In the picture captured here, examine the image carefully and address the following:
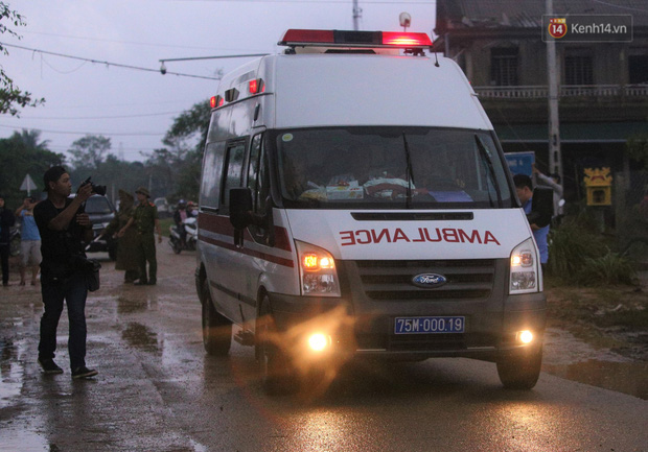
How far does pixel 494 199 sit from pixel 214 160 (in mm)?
3716

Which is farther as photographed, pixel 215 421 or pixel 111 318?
pixel 111 318

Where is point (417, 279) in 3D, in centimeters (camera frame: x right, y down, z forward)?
(67, 38, 723)

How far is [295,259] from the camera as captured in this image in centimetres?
728

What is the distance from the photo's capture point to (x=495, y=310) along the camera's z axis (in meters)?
7.36

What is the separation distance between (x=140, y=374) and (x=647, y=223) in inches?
470

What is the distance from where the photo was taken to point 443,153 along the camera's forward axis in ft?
26.8

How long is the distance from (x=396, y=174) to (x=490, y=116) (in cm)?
2741

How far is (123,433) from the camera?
661 centimetres

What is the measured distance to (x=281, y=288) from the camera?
7445 millimetres

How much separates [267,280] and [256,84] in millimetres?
1961

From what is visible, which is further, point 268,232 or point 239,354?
point 239,354

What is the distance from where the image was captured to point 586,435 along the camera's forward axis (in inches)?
247

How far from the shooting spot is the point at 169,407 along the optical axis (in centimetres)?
748

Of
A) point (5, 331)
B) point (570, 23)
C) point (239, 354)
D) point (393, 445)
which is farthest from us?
point (570, 23)

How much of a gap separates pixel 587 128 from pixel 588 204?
8604mm

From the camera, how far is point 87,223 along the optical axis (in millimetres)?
9094

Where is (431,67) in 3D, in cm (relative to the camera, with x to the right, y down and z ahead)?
(93, -138, 873)

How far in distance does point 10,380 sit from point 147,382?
124 centimetres

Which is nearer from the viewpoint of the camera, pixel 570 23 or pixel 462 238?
pixel 462 238

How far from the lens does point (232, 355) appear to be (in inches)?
413

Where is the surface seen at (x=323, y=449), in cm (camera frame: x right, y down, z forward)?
(0, 134, 602)

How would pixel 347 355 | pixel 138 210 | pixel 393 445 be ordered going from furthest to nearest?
pixel 138 210
pixel 347 355
pixel 393 445
